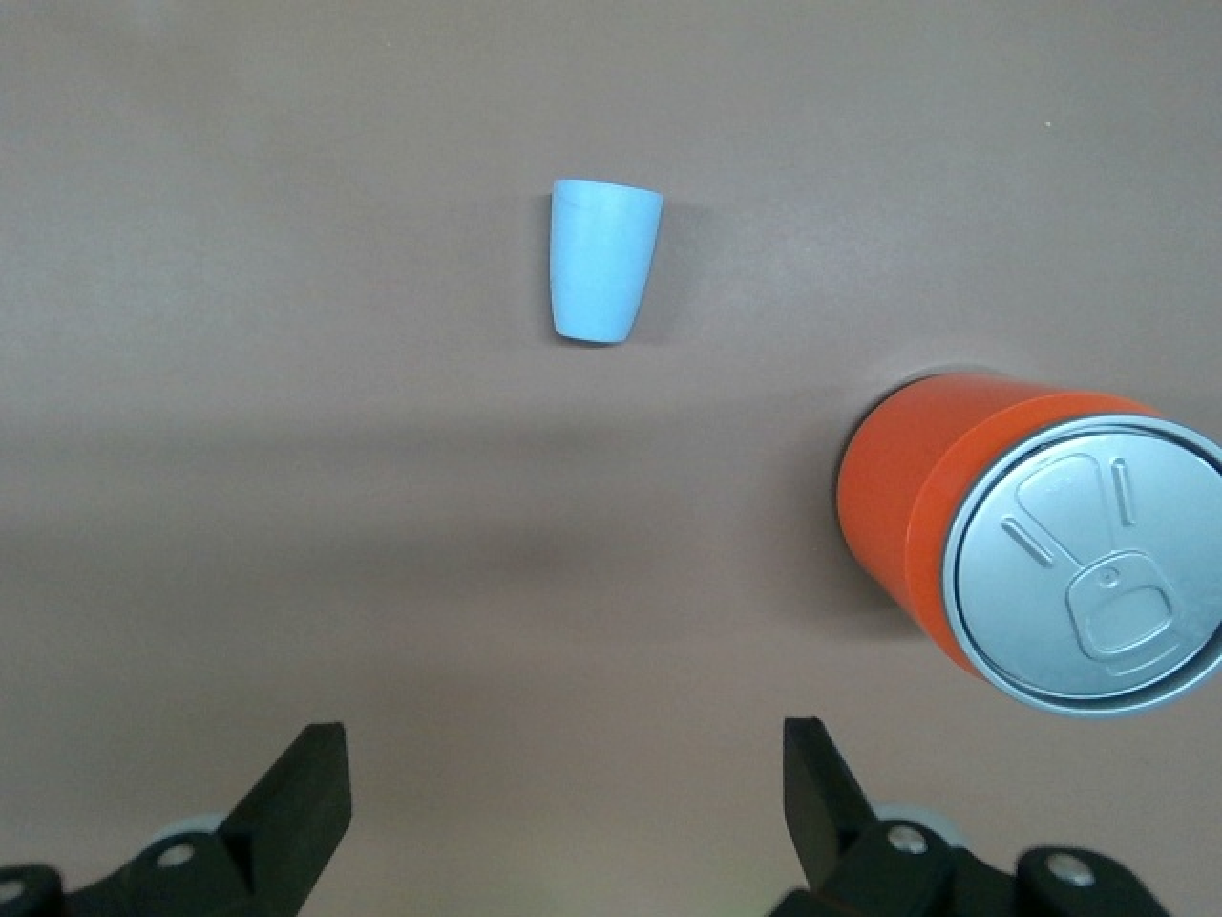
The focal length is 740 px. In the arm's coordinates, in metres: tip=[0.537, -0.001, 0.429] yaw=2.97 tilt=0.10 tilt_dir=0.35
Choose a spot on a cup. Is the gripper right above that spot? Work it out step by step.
Cup: at (604, 224)
Where the gripper would land: (642, 446)
Error right in the image: about -0.022 m
Error up in the image: about 0.162 m
Image right, in the arm's axes = (cos(yaw), sin(yaw)) = (cos(2.97), sin(2.97)) = (-0.985, 0.171)
Image up, in the arm's axes = (-sin(yaw), cos(yaw)) = (-0.171, -0.985)
Move = error right * image right + error up * image up = -0.022 * (-0.985, 0.171) + 0.162 * (-0.171, -0.985) = (-0.006, -0.163) m
New position = tip + move = (0.537, -0.001) + (-0.006, -0.163) = (0.531, -0.164) m
Distance to move = sqrt((-0.006)^2 + (-0.163)^2) = 0.163 m
Lined up (within 0.02 m)? 0.163 >= 0.02, so no
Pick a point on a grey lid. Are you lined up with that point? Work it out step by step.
Grey lid: at (1083, 549)
Where the gripper would land: (642, 446)
Error right in the image: about 0.237 m
Error up in the image: about -0.025 m
Image right, in the arm's axes = (cos(yaw), sin(yaw)) = (cos(2.97), sin(2.97)) = (-0.985, 0.171)
Image up, in the arm's axes = (-sin(yaw), cos(yaw)) = (-0.171, -0.985)
Move = error right * image right + error up * image up = 0.237 * (-0.985, 0.171) + (-0.025) * (-0.171, -0.985) = (-0.229, 0.065) m
New position = tip + move = (0.537, -0.001) + (-0.229, 0.065) = (0.308, 0.064) m
Distance to move = sqrt((-0.229)^2 + 0.065^2) = 0.238 m
Lined up (within 0.02 m)? 0.238 >= 0.02, so no
